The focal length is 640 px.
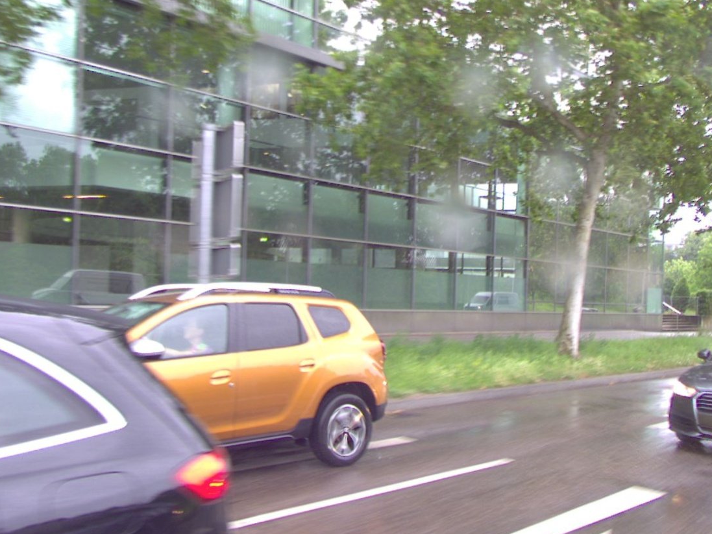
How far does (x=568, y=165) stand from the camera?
19.9m

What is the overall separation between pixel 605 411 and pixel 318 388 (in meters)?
5.58

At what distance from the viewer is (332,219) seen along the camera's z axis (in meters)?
31.3

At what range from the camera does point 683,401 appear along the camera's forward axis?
707 cm

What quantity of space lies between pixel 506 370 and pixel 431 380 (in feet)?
7.07

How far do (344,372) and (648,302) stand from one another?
123 feet

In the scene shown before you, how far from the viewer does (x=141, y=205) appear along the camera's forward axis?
26.1m

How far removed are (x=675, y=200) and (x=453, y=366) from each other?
17164mm

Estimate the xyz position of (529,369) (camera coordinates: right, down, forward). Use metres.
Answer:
(3.46, 1.97, 12.75)

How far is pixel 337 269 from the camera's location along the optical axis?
75601 millimetres

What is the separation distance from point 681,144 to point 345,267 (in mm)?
56439

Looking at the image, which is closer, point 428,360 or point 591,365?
point 428,360

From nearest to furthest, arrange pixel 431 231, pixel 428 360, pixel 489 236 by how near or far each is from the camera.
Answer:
pixel 428 360 → pixel 431 231 → pixel 489 236

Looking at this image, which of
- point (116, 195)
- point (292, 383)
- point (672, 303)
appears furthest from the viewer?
point (672, 303)

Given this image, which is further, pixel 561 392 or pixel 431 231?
pixel 431 231

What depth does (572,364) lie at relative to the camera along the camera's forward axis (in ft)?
44.3

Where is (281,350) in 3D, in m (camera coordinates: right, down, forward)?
(-0.66, 0.71, 5.68)

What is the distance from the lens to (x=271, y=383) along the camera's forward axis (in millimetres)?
5541

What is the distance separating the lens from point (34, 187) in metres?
16.8

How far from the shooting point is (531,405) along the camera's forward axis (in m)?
9.98

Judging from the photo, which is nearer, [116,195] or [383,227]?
[116,195]

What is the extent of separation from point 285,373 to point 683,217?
29347 mm

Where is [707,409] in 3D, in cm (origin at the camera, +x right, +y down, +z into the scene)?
(377, 147, 685)
